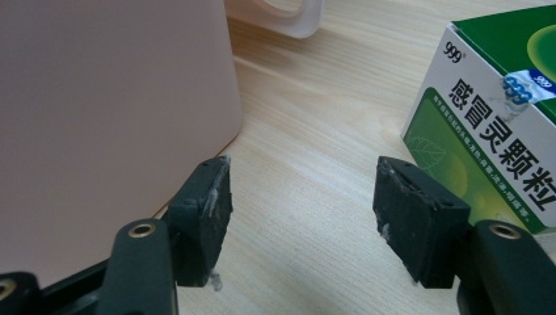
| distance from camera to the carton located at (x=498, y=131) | 110 mm |
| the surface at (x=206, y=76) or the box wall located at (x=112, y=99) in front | the box wall located at (x=112, y=99) |
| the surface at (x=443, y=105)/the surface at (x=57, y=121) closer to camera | the surface at (x=57, y=121) |
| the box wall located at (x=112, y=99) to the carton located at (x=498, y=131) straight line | 150 mm |
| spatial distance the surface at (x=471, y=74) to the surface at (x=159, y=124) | 139 mm |
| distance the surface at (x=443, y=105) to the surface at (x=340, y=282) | 99 mm |
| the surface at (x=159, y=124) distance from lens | 132 mm |
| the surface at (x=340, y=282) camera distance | 135 mm |
